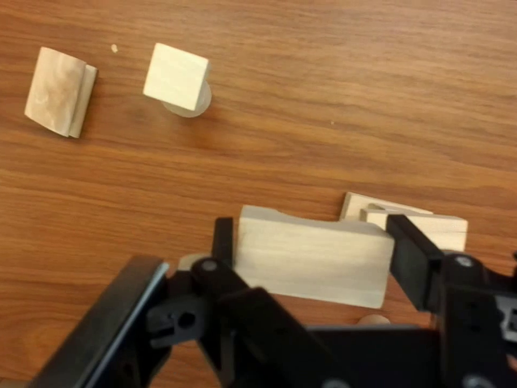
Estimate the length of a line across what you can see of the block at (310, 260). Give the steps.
Physical size ≈ 3.1 cm
Opposite edges: (305, 298), (317, 220)
Apparent size = √((317 − 305)² + (298 − 220)²) = 79 px
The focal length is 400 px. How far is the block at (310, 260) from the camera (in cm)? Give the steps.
Distance from the camera = focal length × physical size / apparent size = 400 × 3.1 / 79 = 15.7 cm
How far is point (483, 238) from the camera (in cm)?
30.5
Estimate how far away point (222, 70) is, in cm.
29.5
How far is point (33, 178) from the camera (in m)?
0.305
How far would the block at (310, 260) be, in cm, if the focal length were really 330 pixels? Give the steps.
Distance from the camera = focal length × physical size / apparent size = 330 × 3.1 / 79 = 12.9 cm
